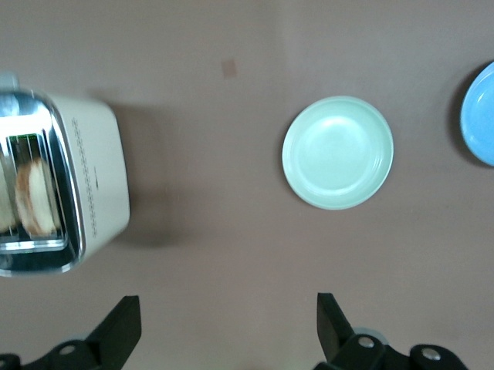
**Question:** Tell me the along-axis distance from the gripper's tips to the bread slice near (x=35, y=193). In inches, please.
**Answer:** 8.6 in

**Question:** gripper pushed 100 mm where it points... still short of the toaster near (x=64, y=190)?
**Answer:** yes

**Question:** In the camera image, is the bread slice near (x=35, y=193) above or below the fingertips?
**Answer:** above

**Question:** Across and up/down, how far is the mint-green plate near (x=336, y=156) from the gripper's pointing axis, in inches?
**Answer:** right 6.7 in, up 3.4 in

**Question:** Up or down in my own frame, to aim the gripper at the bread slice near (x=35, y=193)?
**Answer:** up

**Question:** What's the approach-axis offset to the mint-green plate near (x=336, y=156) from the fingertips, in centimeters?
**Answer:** 39.6 cm

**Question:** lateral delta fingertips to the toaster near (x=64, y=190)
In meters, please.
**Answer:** left 0.233 m

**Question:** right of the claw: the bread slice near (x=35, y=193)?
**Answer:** no

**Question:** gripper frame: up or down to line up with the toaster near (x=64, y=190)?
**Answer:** up

